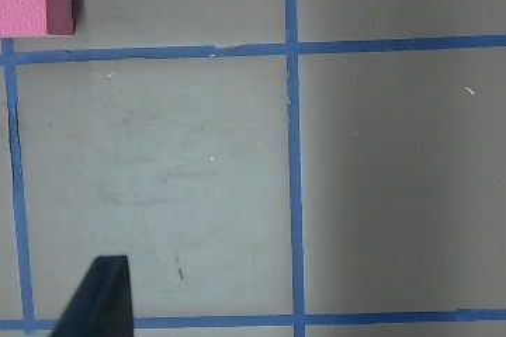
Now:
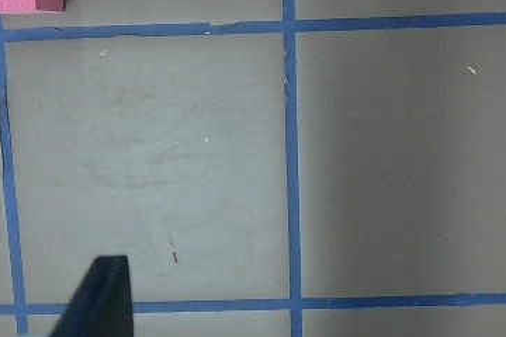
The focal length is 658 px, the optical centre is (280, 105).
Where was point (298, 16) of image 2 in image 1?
[301, 38]
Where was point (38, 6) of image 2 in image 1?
[49, 30]
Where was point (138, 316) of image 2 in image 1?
[144, 331]
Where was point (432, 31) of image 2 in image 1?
[431, 53]
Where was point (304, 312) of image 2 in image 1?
[307, 328]
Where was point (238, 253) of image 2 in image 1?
[242, 270]
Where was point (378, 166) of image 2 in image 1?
[379, 185]
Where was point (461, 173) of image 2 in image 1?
[461, 191]
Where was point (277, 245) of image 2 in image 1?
[281, 262]
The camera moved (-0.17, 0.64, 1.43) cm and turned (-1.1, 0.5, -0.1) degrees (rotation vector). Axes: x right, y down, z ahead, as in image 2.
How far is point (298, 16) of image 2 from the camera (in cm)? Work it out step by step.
In image 1: (301, 38)
Lens distortion: small
Corrected for the turn = (301, 38) rotated by (1.1, -0.5, 0.1) degrees = (295, 25)
Disparity in y = 25 - 16 = 9 px, too small to triangulate
Estimated depth ≈ 52.9 cm
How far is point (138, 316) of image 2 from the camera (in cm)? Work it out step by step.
In image 1: (144, 331)
Lens distortion: small
Corrected for the turn = (144, 331) rotated by (1.1, -0.5, 0.1) degrees = (139, 317)
Disparity in x = 139 - 138 = 1 px, too small to triangulate
Estimated depth ≈ 56.9 cm
